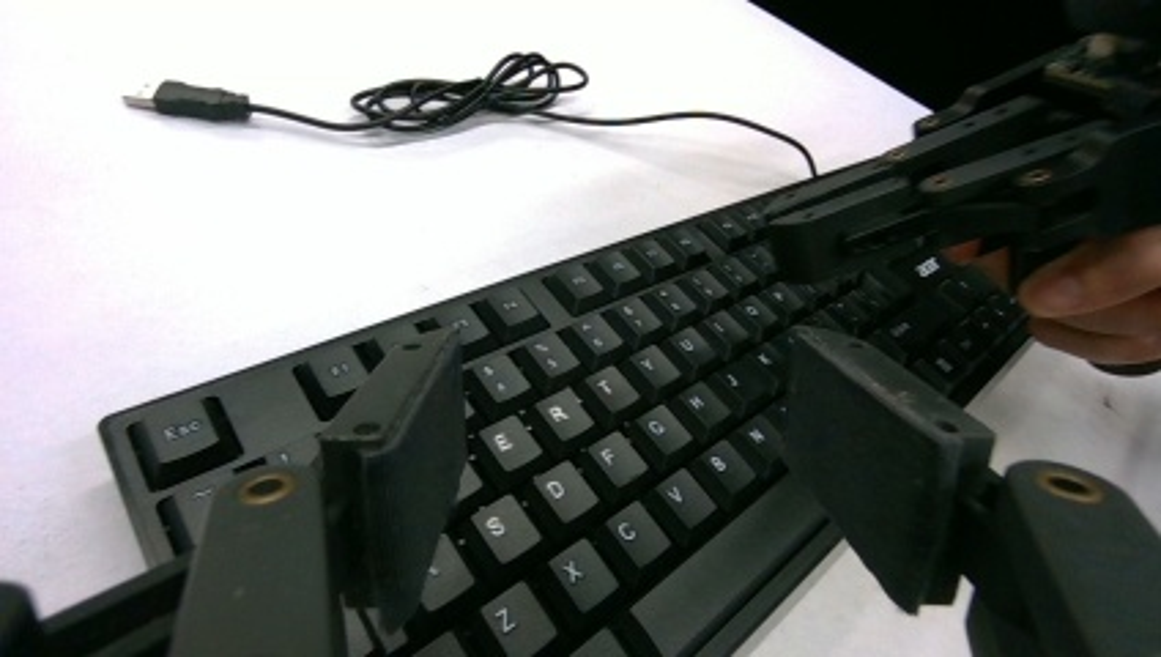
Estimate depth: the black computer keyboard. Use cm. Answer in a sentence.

The camera's distance to the black computer keyboard comes out to 16 centimeters.

